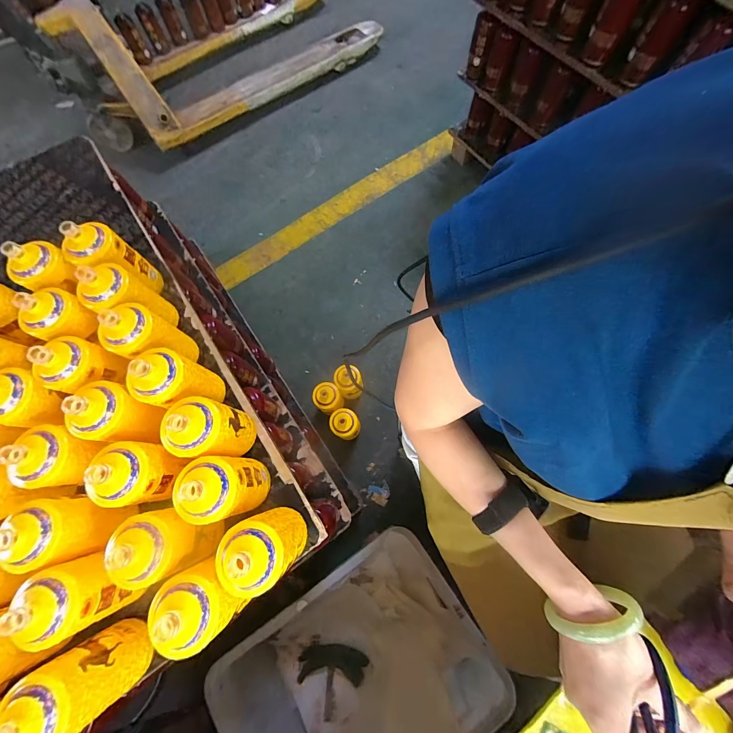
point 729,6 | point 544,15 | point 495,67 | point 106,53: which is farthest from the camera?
point 106,53

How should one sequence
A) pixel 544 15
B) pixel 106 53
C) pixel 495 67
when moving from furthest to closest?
pixel 106 53 > pixel 495 67 > pixel 544 15

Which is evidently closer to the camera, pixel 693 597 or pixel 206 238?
pixel 693 597

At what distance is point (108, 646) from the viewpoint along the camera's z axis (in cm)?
43.7

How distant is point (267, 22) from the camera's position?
1.82 metres

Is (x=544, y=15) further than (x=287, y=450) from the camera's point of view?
Yes

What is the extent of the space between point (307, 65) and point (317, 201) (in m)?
0.73

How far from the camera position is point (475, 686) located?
71.9 centimetres

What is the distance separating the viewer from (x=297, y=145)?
5.072ft

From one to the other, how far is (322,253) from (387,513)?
1058 millimetres

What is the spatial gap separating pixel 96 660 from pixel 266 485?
289mm

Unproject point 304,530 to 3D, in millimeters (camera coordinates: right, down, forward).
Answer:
(-100, 266, 503)

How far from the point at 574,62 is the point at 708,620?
1.36 metres

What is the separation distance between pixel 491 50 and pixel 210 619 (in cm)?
173.3

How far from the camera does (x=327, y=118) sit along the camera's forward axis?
1.60m

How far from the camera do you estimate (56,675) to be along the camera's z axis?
14.71 inches

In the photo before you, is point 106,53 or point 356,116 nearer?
point 106,53

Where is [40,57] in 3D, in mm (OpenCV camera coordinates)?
(-1384, -1314, 1317)

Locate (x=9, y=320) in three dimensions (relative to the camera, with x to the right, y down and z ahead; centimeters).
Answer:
(-65.0, -8.3, 56.4)

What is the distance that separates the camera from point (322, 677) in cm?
89.1

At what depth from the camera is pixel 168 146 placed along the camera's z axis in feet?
4.90

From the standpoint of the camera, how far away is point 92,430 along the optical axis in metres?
0.45

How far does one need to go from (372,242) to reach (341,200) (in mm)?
286
